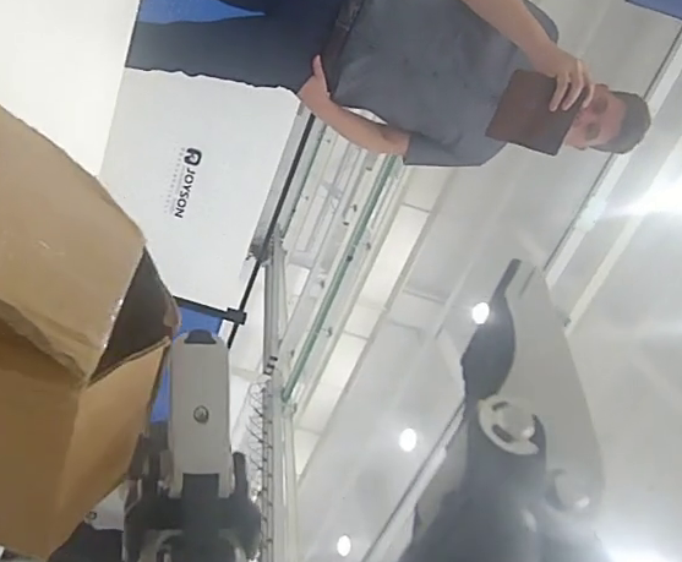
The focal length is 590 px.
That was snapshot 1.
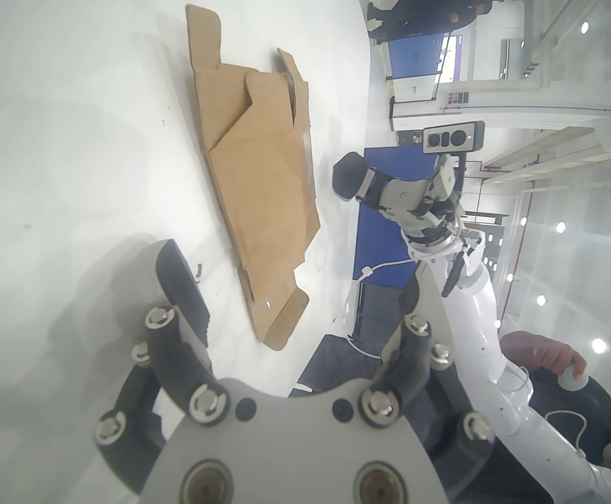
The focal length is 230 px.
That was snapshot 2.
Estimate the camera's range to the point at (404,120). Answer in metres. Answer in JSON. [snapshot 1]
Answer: {"result_m": 1.74}
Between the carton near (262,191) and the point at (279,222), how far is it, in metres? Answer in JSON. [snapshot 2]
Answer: {"result_m": 0.03}
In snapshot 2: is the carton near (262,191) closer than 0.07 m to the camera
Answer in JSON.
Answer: {"result": false}
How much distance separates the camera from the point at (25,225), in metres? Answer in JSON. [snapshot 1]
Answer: {"result_m": 0.15}
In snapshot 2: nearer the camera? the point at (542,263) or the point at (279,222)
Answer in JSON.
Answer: {"result": "point at (279,222)"}
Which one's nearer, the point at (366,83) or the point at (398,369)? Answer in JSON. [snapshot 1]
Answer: {"result": "point at (366,83)"}
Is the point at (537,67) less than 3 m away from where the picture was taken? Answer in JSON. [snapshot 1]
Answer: {"result": true}
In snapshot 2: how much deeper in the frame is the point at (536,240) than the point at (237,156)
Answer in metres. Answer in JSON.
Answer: {"result_m": 5.21}
